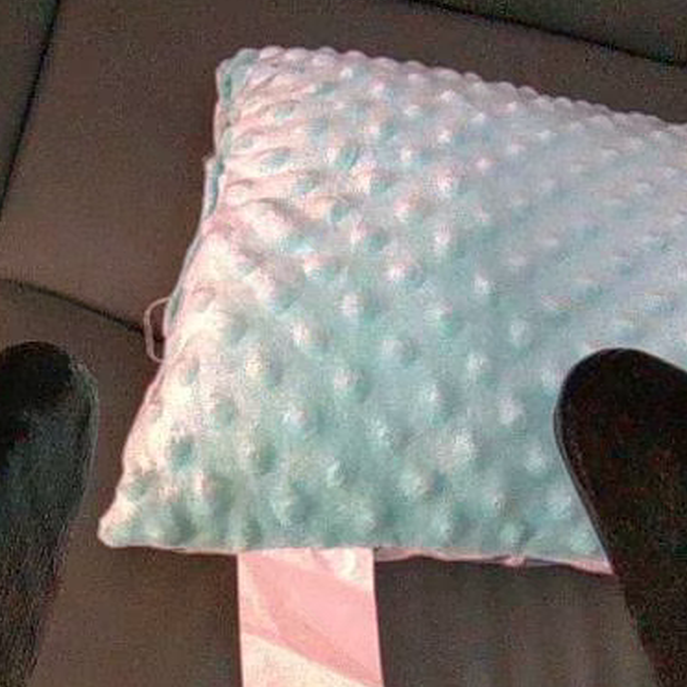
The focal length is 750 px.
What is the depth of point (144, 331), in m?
0.33
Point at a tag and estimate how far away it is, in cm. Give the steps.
Pixel: (313, 647)
Edge pixels: (239, 646), (379, 639)
Apparent size = √((379 − 239)² + (646 − 639)²) = 140 px
Actual size ≈ 4.6 cm
Distance = focal length × actual size ÷ apparent size = 750 × 4.6 ÷ 140 = 24.6 cm
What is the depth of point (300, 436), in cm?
23.5
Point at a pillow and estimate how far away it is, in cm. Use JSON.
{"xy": [481, 322], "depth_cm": 24.8}
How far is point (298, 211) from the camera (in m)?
0.27
